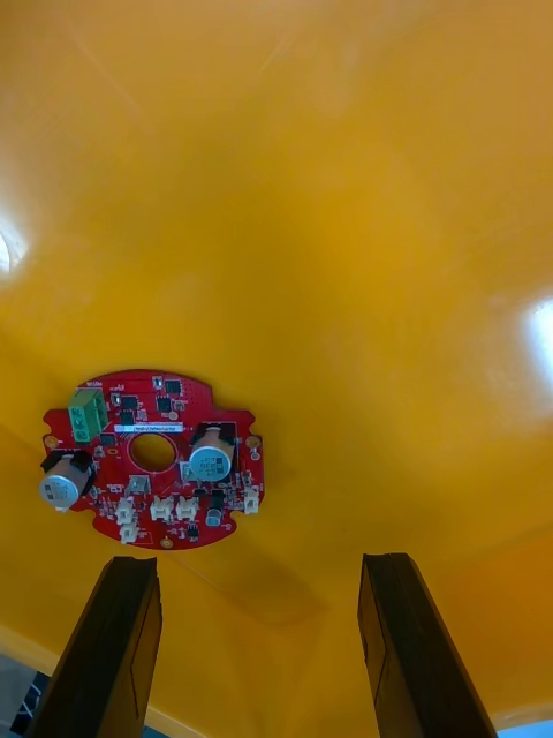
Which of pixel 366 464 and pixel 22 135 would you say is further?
pixel 366 464

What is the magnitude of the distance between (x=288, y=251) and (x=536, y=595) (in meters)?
0.191

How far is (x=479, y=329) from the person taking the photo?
0.523ft

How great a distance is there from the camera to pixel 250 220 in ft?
0.466

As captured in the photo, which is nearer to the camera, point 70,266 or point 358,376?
point 70,266

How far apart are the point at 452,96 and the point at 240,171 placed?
2.44 inches

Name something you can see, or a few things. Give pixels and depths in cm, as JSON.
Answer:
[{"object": "round red circuit board", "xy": [152, 456], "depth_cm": 18.9}]

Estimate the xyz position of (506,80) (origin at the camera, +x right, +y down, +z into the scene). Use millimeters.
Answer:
(65, -75, 120)

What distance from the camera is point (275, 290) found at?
0.154 metres

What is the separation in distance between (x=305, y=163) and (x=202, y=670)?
228mm

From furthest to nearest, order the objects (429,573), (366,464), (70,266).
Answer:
(429,573)
(366,464)
(70,266)

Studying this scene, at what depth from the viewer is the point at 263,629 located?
0.257m

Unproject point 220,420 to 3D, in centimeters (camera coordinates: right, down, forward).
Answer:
(-1.8, 2.4, 17.7)

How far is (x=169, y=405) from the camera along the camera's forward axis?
175 millimetres

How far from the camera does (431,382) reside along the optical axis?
0.172m

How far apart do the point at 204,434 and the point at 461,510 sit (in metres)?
0.128

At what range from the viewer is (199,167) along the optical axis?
13.4 cm

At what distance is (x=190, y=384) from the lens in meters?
0.172
